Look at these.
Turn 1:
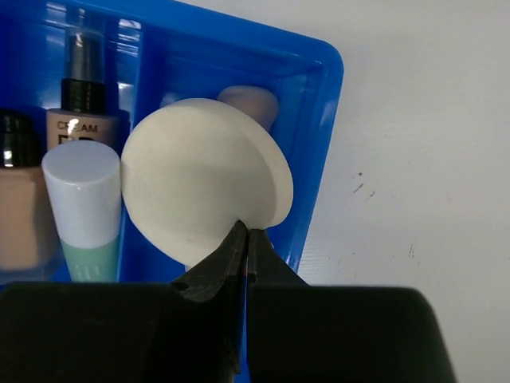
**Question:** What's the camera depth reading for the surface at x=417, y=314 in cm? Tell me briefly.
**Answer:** The surface at x=417, y=314 sits about 3.1 centimetres away.

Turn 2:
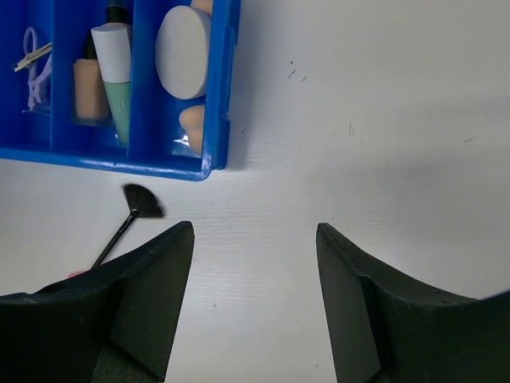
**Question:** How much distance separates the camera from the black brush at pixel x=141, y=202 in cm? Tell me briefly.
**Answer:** It's roughly 39.4 centimetres from the lens.

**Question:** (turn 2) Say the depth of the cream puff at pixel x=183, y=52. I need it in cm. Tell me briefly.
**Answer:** 32.2 centimetres, roughly.

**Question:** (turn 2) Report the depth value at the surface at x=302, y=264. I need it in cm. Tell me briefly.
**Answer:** That's 37.8 centimetres.

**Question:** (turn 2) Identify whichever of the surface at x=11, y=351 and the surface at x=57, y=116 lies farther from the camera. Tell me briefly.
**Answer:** The surface at x=57, y=116 is further.

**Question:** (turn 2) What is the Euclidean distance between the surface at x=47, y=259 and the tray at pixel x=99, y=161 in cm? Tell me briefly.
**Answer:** I get 20.7 centimetres.

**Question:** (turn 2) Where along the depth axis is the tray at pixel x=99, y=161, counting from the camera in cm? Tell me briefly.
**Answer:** It's roughly 30.6 centimetres from the lens.

